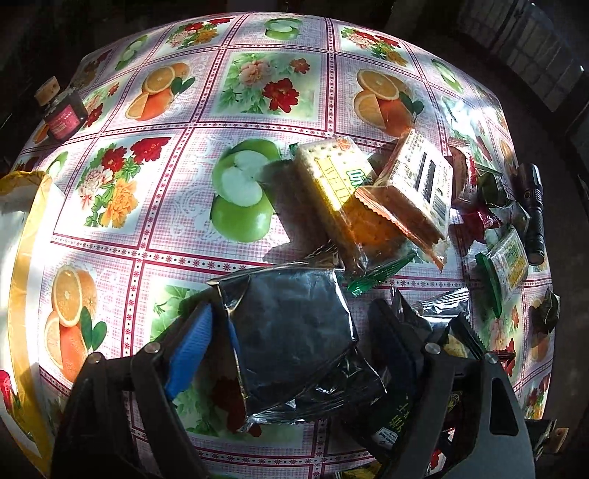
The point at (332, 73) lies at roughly 180 mm from the camera.
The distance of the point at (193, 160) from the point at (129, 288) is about 102 mm.
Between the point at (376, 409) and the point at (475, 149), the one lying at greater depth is the point at (475, 149).
